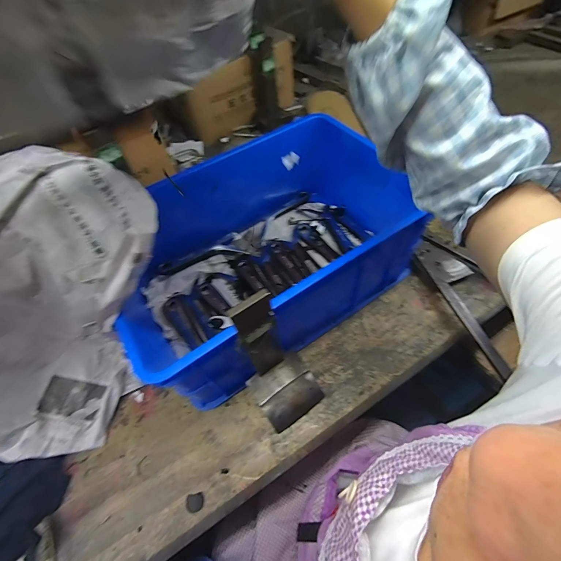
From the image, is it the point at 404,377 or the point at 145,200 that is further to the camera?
the point at 404,377

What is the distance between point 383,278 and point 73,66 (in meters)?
0.536

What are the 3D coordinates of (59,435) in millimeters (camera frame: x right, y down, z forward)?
(-352, 248, 466)

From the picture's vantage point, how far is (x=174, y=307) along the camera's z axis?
0.577 m

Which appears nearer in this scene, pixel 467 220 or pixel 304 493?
pixel 467 220

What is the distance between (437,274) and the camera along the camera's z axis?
579 mm

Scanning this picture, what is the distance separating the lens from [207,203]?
0.643 meters

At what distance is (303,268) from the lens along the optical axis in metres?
0.600

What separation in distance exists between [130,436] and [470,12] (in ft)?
5.755

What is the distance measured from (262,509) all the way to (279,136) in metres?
0.747

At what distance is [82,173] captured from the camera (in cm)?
43.2

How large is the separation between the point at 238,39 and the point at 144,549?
2.262 feet

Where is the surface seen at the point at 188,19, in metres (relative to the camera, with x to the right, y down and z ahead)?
(-0.097, -0.272, 0.305)

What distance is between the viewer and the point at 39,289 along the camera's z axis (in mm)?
474

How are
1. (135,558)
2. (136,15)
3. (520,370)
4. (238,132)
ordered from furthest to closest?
(238,132) > (135,558) > (136,15) > (520,370)

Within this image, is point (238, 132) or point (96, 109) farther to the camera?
point (238, 132)

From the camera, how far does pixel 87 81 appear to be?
0.955 feet

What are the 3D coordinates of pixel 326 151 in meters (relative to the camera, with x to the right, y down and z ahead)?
(0.105, -0.292, 0.663)

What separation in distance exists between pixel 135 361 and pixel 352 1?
394mm

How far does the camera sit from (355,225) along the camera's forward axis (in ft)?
2.158

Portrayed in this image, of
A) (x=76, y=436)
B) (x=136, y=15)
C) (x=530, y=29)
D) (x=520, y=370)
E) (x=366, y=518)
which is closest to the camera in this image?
(x=366, y=518)

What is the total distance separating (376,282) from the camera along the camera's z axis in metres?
0.576

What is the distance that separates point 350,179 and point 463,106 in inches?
18.27
